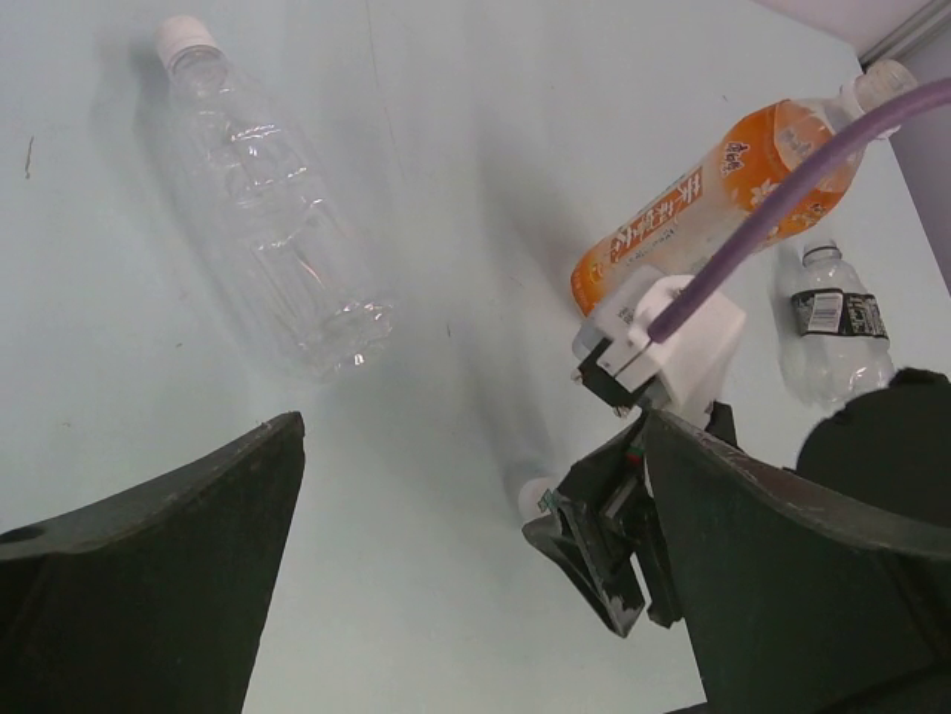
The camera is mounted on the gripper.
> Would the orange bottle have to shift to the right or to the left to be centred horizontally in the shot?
Left.
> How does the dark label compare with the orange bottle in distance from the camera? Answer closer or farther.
Farther.
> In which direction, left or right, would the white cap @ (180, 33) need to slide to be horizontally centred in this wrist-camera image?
Right.
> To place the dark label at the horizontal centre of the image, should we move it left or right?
Left.
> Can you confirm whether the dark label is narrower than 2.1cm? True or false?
False.
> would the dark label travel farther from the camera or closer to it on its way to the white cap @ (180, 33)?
Closer.
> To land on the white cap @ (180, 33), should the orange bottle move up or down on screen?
Up.
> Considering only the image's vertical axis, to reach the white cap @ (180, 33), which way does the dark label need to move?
Up.
